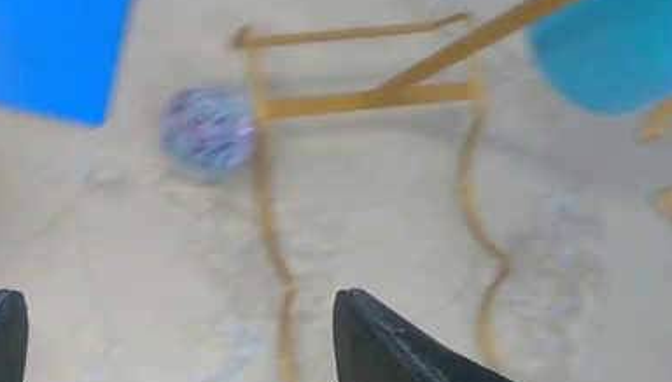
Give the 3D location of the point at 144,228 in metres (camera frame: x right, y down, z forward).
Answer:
(-0.127, 0.025, 0.491)

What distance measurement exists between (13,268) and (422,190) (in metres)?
0.288

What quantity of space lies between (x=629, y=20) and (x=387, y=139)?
230mm

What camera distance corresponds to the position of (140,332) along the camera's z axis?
0.483m

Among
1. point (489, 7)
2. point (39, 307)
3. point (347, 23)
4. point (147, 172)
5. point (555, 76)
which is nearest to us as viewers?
point (555, 76)

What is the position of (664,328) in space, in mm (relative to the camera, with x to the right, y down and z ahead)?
(238, 103, 615)

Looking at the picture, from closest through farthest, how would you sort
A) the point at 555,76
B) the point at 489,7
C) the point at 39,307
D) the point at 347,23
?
the point at 555,76
the point at 39,307
the point at 347,23
the point at 489,7

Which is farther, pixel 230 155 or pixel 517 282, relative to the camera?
pixel 517 282

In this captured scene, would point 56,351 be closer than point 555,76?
No

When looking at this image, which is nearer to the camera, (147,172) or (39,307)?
(39,307)

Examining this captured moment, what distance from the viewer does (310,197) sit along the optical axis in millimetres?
532

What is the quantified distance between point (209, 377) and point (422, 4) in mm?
306

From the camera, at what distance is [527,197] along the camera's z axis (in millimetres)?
588

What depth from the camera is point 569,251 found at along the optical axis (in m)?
0.595

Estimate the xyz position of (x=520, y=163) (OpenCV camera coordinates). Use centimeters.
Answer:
(12.9, -1.9, 58.9)

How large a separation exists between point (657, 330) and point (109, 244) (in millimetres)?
410

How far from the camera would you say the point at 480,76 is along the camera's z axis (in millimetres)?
585

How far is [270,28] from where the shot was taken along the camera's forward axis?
0.535 m

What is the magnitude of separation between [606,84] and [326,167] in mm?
209

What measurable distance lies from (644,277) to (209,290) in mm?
329

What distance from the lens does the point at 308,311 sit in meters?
0.524

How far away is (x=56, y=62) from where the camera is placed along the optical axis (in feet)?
1.566

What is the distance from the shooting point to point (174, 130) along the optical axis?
1.531 ft
